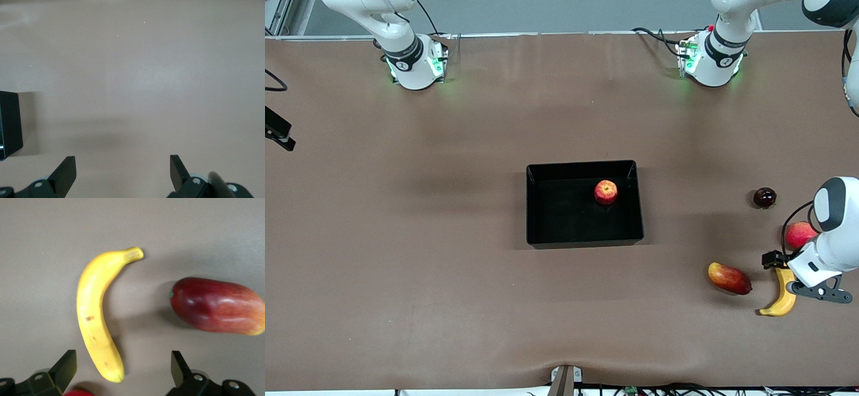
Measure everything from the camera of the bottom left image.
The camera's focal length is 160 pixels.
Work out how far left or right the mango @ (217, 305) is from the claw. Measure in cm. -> right 10.2
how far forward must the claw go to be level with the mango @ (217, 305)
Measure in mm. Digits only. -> 15
